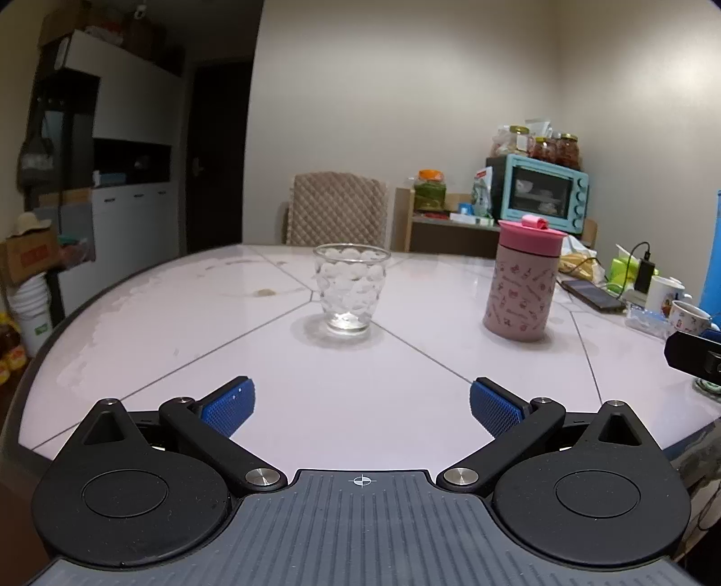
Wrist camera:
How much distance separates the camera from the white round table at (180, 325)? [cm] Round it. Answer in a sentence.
Along the camera's viewing axis, the white round table at (180, 325) is 36 cm out.
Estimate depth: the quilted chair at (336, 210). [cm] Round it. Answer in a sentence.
The depth at the quilted chair at (336, 210) is 140 cm.
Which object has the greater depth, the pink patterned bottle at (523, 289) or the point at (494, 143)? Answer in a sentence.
Of the two, the pink patterned bottle at (523, 289) and the point at (494, 143), the farther is the point at (494, 143).
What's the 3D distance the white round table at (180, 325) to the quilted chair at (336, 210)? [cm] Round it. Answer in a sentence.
As the crow flies, the white round table at (180, 325) to the quilted chair at (336, 210) is 112 cm.
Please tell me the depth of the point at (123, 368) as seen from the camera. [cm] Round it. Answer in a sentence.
The photo places the point at (123, 368) at a depth of 26 cm.
